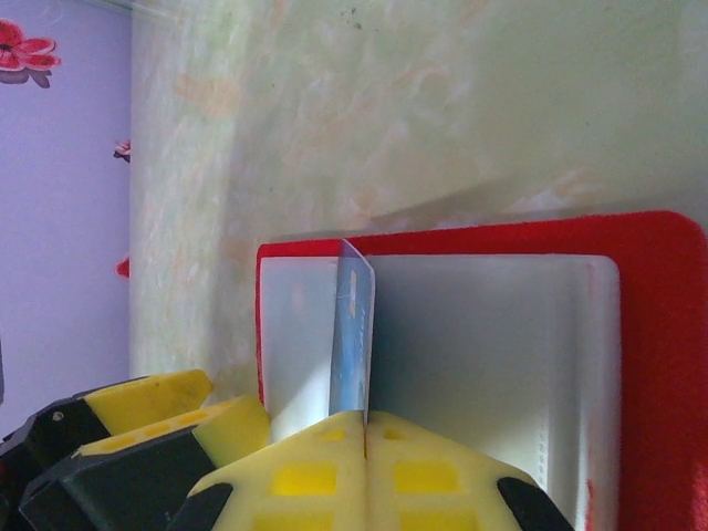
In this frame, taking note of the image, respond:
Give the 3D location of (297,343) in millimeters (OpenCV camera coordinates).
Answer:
(-22, 28, 158)

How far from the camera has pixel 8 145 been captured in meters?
0.553

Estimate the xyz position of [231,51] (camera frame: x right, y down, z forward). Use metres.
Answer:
(-0.071, -0.122, 0.243)

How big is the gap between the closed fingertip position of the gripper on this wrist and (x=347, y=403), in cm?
2.6

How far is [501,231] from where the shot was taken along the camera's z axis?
9.1cm

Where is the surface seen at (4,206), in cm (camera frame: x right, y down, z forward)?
(-45.2, -7.7, 54.6)

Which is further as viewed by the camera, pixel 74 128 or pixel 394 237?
pixel 74 128

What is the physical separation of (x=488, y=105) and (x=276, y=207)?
0.368 feet

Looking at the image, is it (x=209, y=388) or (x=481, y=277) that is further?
(x=209, y=388)

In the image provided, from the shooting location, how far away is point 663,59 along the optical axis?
0.069 metres

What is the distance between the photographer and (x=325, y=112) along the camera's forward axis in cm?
15.6

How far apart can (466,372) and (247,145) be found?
0.171m

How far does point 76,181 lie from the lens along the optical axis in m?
0.593

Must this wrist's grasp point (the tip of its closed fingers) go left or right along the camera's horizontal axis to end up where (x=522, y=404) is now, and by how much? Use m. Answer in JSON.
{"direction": "right", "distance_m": 0.030}

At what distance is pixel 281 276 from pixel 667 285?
0.427 ft

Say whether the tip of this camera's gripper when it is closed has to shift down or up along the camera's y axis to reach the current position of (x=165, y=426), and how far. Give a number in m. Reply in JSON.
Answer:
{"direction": "down", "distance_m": 0.020}

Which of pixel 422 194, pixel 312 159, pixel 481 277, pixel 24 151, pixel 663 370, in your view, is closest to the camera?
pixel 663 370

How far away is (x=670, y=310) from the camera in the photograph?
6.6 centimetres

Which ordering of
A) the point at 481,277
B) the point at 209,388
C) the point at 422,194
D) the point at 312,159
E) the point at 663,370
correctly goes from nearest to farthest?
the point at 663,370 < the point at 481,277 < the point at 422,194 < the point at 312,159 < the point at 209,388

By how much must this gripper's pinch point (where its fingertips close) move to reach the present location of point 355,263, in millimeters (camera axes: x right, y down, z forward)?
(-2, -37, 29)

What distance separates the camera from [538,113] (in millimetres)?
87

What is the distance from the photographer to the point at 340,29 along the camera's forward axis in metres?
0.150

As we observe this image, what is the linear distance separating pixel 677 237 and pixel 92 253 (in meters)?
0.676

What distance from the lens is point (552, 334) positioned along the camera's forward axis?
7.7 cm

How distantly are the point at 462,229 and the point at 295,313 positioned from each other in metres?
0.080
